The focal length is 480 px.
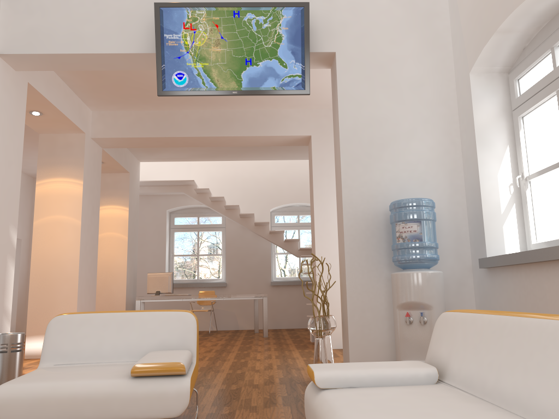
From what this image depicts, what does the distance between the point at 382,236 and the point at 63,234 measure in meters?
4.37

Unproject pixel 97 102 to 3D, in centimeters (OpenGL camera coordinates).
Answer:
(-250, 147, -666)

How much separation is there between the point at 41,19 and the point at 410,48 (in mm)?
3493

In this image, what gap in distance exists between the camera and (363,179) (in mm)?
4372

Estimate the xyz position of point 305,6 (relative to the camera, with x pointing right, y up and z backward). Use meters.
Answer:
(0.24, 1.83, -4.36)

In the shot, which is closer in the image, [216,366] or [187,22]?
[187,22]

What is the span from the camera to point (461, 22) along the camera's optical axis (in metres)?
4.41

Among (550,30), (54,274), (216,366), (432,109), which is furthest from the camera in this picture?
(54,274)

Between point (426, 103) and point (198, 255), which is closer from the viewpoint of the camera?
point (426, 103)

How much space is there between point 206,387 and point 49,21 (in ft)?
11.9

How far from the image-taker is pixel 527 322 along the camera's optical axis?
1.61 meters

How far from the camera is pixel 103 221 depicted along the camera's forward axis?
8.72 metres

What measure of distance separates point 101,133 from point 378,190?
436 cm

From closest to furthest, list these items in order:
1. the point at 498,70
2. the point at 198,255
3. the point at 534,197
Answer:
the point at 534,197
the point at 498,70
the point at 198,255

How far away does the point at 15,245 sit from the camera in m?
4.76

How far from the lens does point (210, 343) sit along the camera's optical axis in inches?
296

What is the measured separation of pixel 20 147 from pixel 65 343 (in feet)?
9.12

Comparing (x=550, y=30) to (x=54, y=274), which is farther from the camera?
(x=54, y=274)

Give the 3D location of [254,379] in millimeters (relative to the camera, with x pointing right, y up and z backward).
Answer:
(-220, -1511, -4287)

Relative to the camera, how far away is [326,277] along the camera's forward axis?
665 centimetres

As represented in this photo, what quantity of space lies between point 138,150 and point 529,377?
8253 millimetres

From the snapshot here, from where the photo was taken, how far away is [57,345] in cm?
290

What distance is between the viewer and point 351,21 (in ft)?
15.2
